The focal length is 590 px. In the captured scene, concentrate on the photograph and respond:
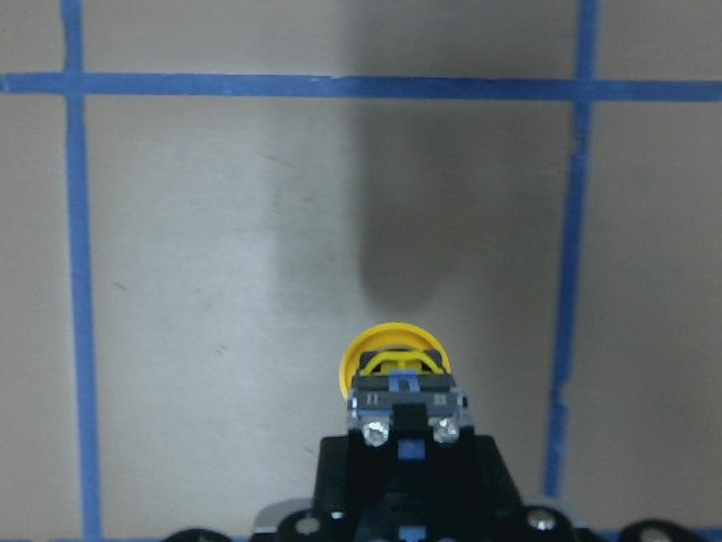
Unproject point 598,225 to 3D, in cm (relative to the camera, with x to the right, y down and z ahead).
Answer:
(12.0, -2.3, 29.7)

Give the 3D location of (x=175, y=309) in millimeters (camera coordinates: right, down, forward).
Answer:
(-92, 19, 293)

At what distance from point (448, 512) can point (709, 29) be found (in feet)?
0.891

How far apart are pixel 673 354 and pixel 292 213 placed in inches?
8.33

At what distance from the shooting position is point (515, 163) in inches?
11.40

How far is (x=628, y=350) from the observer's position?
30.9cm

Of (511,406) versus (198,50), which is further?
(511,406)

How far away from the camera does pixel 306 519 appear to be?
114mm

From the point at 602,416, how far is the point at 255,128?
0.233m

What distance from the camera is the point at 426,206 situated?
0.955 feet

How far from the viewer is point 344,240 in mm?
292

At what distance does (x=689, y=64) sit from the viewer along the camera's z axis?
28.5 cm

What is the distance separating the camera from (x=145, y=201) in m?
0.284

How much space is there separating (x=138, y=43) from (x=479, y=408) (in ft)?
0.806

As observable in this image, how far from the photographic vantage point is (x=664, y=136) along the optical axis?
11.46 inches

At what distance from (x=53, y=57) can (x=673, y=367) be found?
34.5 cm

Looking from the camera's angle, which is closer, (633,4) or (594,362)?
(633,4)

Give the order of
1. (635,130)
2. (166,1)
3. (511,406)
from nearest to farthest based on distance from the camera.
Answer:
(166,1), (635,130), (511,406)

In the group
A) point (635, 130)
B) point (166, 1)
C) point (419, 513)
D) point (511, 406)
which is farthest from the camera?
point (511, 406)

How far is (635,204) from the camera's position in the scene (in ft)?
0.971

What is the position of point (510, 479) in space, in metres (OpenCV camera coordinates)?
(0.034, 0.047, 0.134)

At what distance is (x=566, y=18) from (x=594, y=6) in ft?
0.047

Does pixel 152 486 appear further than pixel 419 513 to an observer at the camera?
Yes
